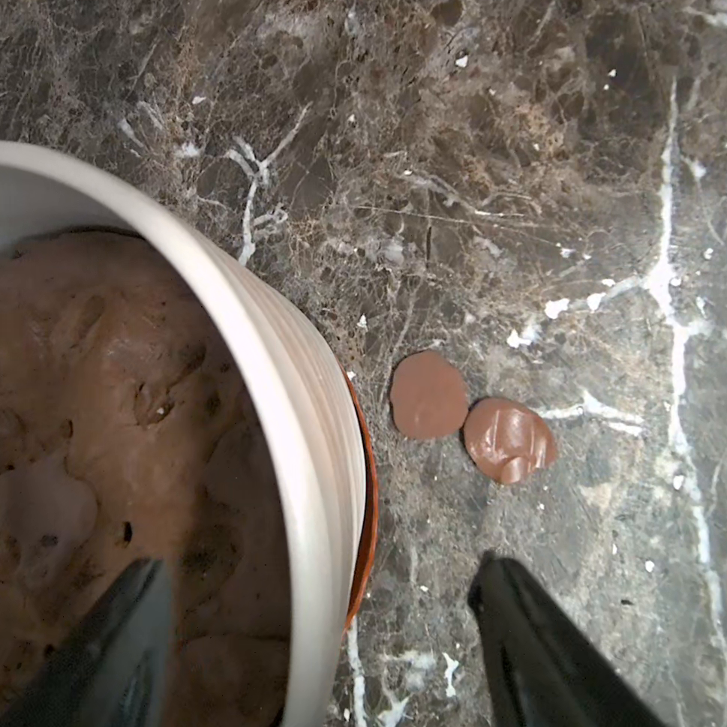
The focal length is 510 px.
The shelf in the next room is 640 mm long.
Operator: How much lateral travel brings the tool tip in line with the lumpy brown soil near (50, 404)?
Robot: About 0.096 m left, I think.
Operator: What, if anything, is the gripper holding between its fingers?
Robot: The gripper isn't clearly holding anything, though the rim of a white container is between its fingers.
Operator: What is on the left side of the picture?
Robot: A white tub with lumpy brown contents
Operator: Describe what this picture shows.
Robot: Dark gripper fingers reach in over a white tub of lumpy brown material, with two small brown discs beside it on a marbled stone surface.
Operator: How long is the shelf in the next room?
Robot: 640 mm
